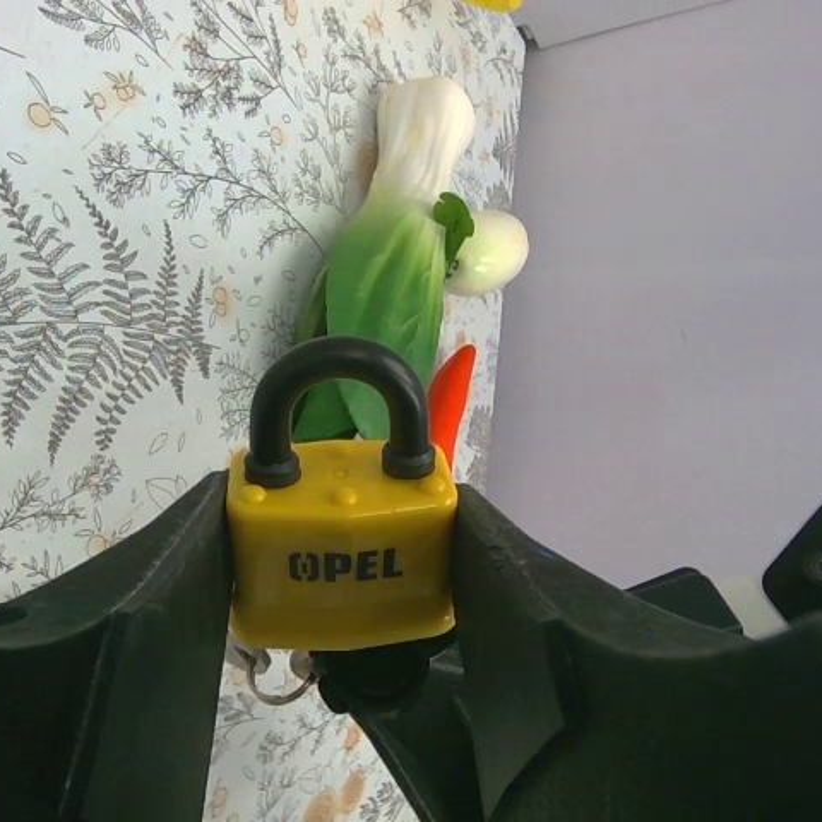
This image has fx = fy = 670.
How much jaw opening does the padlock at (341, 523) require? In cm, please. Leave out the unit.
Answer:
4.2
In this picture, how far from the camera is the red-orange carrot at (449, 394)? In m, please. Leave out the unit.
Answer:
0.472
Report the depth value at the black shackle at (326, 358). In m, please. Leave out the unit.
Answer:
0.115
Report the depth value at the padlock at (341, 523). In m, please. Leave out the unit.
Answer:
0.121
